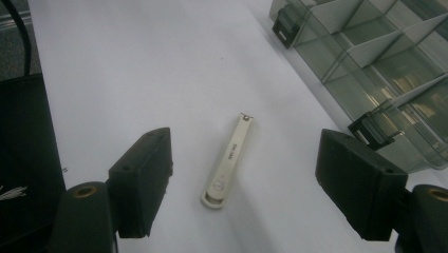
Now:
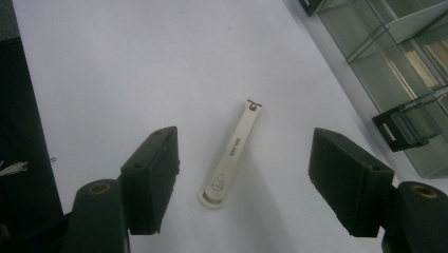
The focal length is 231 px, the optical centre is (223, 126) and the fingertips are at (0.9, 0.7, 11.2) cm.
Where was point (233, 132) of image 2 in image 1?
[229, 139]
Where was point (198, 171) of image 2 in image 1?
[199, 176]
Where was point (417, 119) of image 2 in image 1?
[382, 122]
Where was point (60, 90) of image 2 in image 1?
[74, 109]
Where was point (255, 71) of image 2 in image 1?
[245, 91]
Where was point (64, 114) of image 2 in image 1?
[77, 129]
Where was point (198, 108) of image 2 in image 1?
[197, 121]
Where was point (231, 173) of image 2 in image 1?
[231, 174]
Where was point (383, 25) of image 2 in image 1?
[344, 51]
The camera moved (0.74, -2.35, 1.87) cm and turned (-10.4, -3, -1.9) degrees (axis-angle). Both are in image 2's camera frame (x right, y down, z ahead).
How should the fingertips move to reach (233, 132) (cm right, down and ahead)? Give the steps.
In image 1: (229, 139)
Lens distortion: small
Without the rotation = (229, 139) rotated by (10.4, 3, 1.9) degrees = (241, 97)
Disparity in y = 97 - 132 = -35 px
Pixels from centre = 97 - 126 = -29 px
Depth = (focal length * move down - pixels from centre * move ahead) / disparity = (231 * (-2.35) - (-29) * 1.87) / (-35) = (-542.85 - (-54.23)) / (-35) = -488.62 / (-35) = 14.0 cm
Right of the camera = (x - centre x) * depth / focal length = (233 - 223) * 14.0 / 231 = 0.6 cm
Down from the camera = (y - centre y) * depth / focal length = (132 - 126) * 14.0 / 231 = 0.4 cm
From the fingertips = (right, down, depth) - fingertips = (0.6, 0.4, 14.0) - (0.9, 0.7, 11.2) = (-0.3, -0.3, 2.8) cm
Between the fingers? no
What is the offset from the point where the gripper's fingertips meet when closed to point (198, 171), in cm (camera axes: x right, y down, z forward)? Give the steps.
In image 1: (199, 176)
Lens distortion: small
Without the rotation = (199, 176) rotated by (10.4, 3, 1.9) degrees = (211, 133)
Disparity in y = 133 - 171 = -38 px
Pixels from centre = 133 - 126 = 7 px
Depth = (focal length * move down - pixels from centre * move ahead) / disparity = (231 * (-2.35) - 7 * 1.87) / (-38) = (-542.85 - 13.09) / (-38) = -555.94 / (-38) = 14.6 cm
Right of the camera = (x - centre x) * depth / focal length = (198 - 223) * 14.6 / 231 = -1.6 cm
Down from the camera = (y - centre y) * depth / focal length = (171 - 126) * 14.6 / 231 = 2.8 cm
From the fingertips = (right, down, depth) - fingertips = (-1.6, 2.8, 14.6) - (0.9, 0.7, 11.2) = (-2.5, 2.1, 3.4) cm
Between the fingers? no
